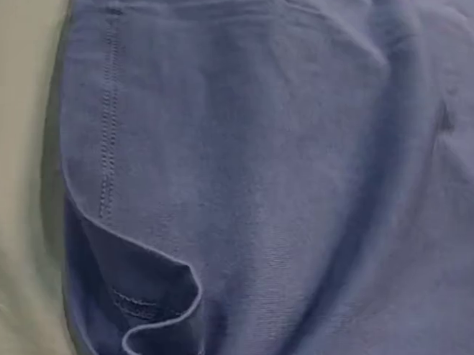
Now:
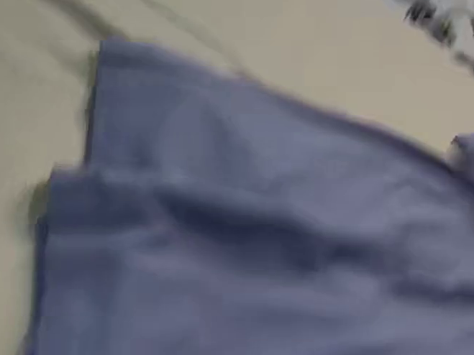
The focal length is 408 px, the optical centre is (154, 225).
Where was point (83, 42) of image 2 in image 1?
out of view
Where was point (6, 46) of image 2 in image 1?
out of view
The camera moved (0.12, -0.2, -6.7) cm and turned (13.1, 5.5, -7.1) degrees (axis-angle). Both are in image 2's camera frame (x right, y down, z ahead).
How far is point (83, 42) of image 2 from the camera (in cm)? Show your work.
Match in image 1: out of view, so can't triangulate
Estimated depth ≈ 29.8 cm
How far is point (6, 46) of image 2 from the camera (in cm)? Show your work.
Match in image 1: out of view, so can't triangulate
Estimated depth ≈ 27.2 cm
